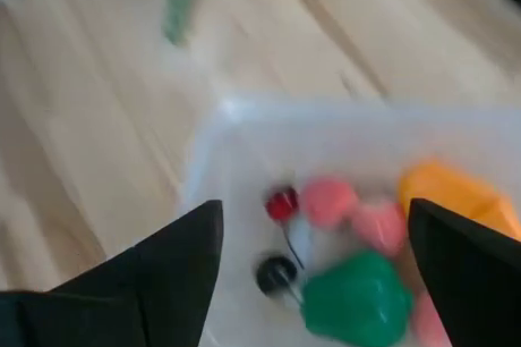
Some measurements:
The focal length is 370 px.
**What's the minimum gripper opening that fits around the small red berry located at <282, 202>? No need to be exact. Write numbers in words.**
Two centimetres

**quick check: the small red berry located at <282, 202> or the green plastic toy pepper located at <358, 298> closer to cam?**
The green plastic toy pepper

